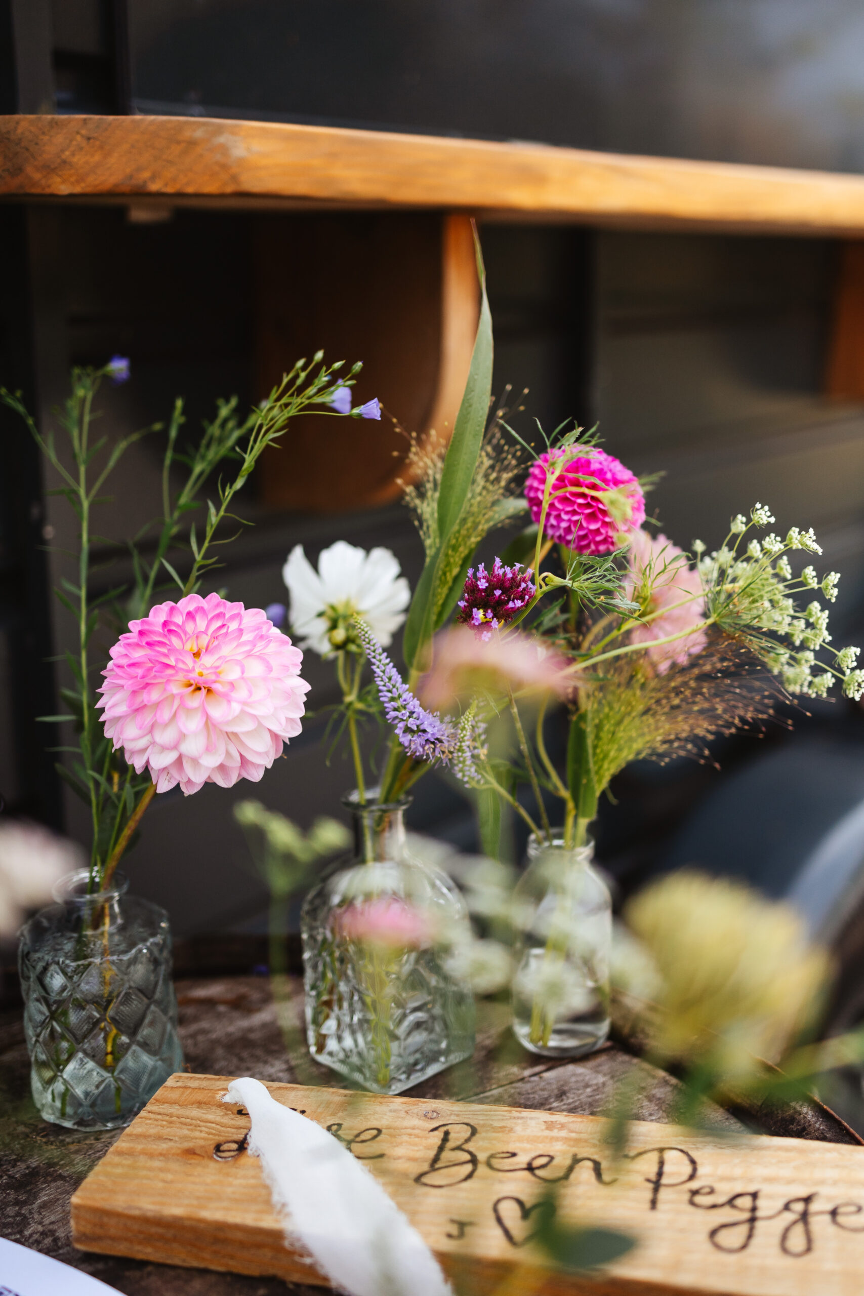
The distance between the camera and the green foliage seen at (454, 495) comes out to 66 centimeters.
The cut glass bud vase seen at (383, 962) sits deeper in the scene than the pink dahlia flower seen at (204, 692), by 14 centimeters.
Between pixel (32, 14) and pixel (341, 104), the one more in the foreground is pixel (32, 14).
